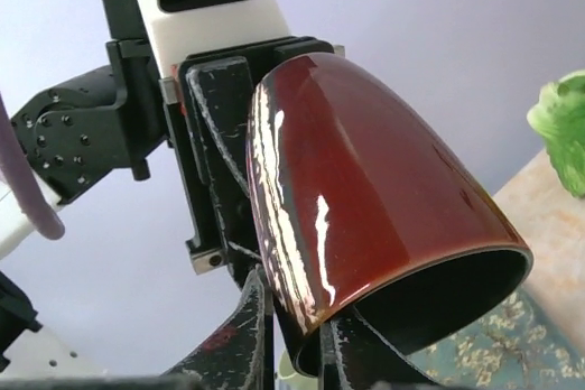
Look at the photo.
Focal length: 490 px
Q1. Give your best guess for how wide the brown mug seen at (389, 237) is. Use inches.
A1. 2.3 inches.

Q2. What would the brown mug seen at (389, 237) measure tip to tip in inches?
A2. 3.8 inches.

